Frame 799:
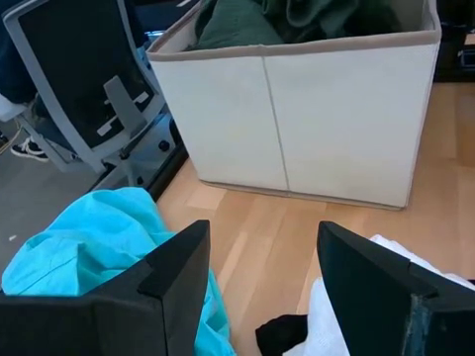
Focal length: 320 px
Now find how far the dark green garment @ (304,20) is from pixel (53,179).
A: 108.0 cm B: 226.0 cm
B: 226.0 cm
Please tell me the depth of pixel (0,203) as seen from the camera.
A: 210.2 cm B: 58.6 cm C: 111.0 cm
A: 210.2 cm
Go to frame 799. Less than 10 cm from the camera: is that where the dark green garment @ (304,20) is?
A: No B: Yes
A: No
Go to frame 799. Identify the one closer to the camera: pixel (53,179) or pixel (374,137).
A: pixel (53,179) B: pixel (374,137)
B: pixel (374,137)
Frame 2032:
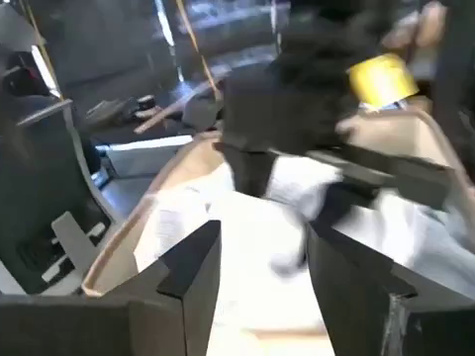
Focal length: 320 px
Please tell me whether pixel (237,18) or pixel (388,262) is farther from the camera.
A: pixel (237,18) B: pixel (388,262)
A: pixel (237,18)
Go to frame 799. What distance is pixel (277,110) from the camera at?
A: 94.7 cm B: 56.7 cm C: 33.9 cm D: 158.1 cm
C: 33.9 cm
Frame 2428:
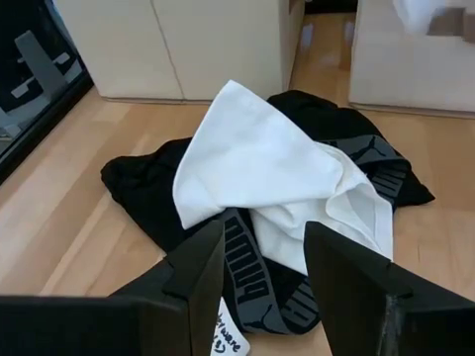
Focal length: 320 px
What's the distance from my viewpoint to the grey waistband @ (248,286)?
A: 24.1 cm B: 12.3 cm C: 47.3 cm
A: 24.1 cm
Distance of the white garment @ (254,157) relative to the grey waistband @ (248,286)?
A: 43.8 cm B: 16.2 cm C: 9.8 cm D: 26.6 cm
C: 9.8 cm
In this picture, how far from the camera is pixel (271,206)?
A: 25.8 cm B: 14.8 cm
A: 25.8 cm
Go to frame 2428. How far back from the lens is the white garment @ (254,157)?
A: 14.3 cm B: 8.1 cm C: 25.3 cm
C: 25.3 cm
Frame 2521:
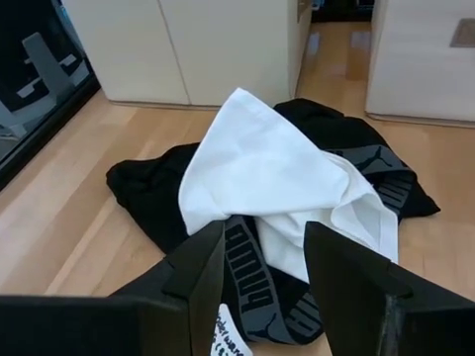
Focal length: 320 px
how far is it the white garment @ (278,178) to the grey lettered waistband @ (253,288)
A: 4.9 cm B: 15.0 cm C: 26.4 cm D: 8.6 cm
D: 8.6 cm
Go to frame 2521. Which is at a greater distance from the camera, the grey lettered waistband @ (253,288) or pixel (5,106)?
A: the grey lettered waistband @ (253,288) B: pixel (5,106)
B: pixel (5,106)
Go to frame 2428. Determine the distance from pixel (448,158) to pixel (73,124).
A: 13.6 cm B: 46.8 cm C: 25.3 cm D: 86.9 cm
B: 46.8 cm
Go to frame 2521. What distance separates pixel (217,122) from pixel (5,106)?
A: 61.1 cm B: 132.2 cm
B: 132.2 cm
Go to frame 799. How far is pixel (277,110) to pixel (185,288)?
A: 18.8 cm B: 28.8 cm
B: 28.8 cm
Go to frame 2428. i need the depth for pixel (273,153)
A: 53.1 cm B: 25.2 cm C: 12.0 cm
B: 25.2 cm
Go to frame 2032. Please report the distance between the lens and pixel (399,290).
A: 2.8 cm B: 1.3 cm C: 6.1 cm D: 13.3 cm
C: 6.1 cm
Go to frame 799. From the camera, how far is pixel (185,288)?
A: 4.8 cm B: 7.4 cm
B: 7.4 cm
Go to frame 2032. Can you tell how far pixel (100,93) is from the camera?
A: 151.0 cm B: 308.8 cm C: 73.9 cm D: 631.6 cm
B: 308.8 cm
